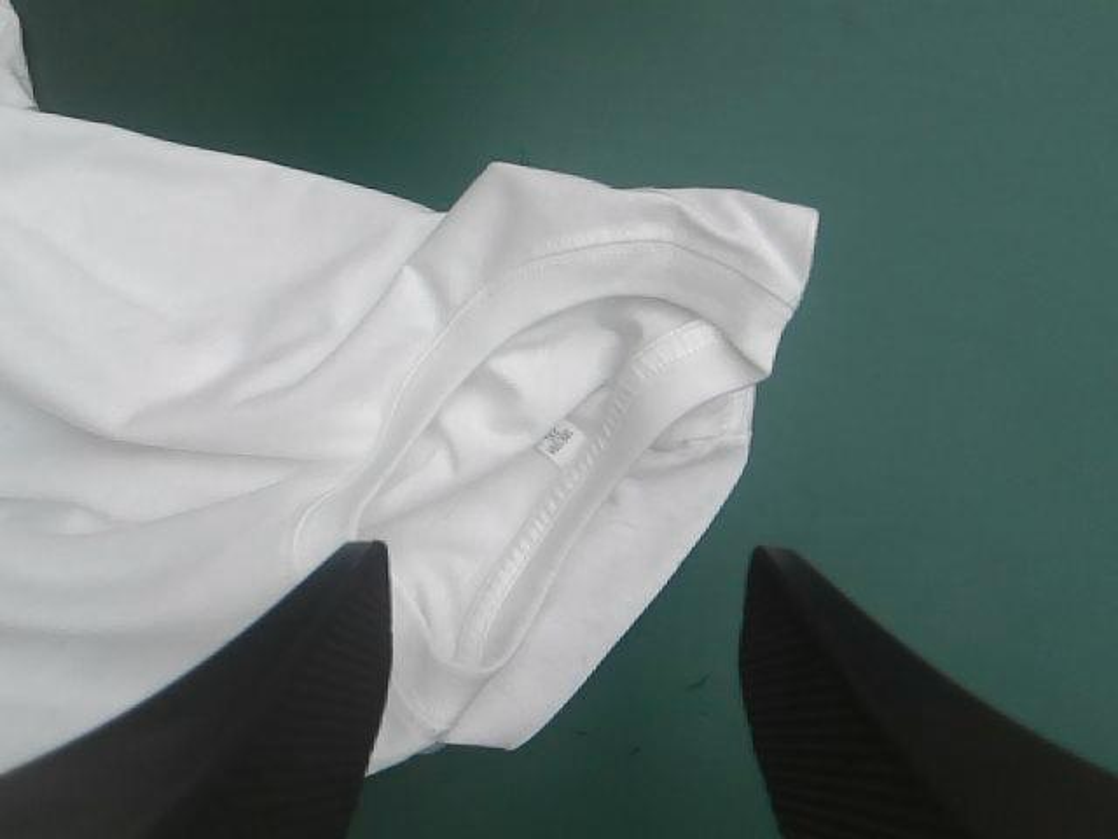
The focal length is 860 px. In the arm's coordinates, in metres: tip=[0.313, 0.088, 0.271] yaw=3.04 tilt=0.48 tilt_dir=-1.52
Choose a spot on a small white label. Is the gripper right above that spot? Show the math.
Small white label: at (554, 439)
Spot straight below the gripper: (599, 527)
Error right in the image ~ -0.016 m
Error up in the image ~ 0.031 m
Image right, in the arm's axes = (cos(yaw), sin(yaw)) = (cos(3.04), sin(3.04)) = (-0.995, 0.101)
Image up, in the arm's axes = (-sin(yaw), cos(yaw)) = (-0.101, -0.995)
Move = error right * image right + error up * image up = -0.016 * (-0.995, 0.101) + 0.031 * (-0.101, -0.995) = (0.013, -0.032) m
New position = tip + move = (0.313, 0.088) + (0.013, -0.032) = (0.326, 0.056) m
Length of the move = sqrt(0.013**2 + (-0.032)**2) = 0.035 m
Lined up (within 0.02 m)? 0.035 >= 0.02, so no
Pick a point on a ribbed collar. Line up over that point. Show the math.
Ribbed collar: at (523, 542)
Spot straight below the gripper: (599, 527)
Error right in the image ~ -0.027 m
Error up in the image ~ -0.006 m
Image right, in the arm's axes = (cos(yaw), sin(yaw)) = (cos(3.04), sin(3.04)) = (-0.995, 0.101)
Image up, in the arm's axes = (-sin(yaw), cos(yaw)) = (-0.101, -0.995)
Move = error right * image right + error up * image up = -0.027 * (-0.995, 0.101) + (-0.006) * (-0.101, -0.995) = (0.027, 0.003) m
New position = tip + move = (0.313, 0.088) + (0.027, 0.003) = (0.340, 0.091) m
Length of the move = sqrt(0.027**2 + 0.003**2) = 0.027 m
Lined up before moving (within 0.02 m)? 0.027 >= 0.02, so no
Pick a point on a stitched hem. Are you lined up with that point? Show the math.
Stitched hem: at (692, 277)
Spot straight below the gripper: (599, 527)
Error right in the image ~ 0.030 m
Error up in the image ~ 0.086 m
Image right, in the arm's axes = (cos(yaw), sin(yaw)) = (cos(3.04), sin(3.04)) = (-0.995, 0.101)
Image up, in the arm's axes = (-sin(yaw), cos(yaw)) = (-0.101, -0.995)
Move = error right * image right + error up * image up = 0.030 * (-0.995, 0.101) + 0.086 * (-0.101, -0.995) = (-0.039, -0.083) m
New position = tip + move = (0.313, 0.088) + (-0.039, -0.083) = (0.274, 0.005) m
Length of the move = sqrt((-0.039)**2 + (-0.083)**2) = 0.092 m
Lined up (within 0.02 m)? 0.092 >= 0.02, so no
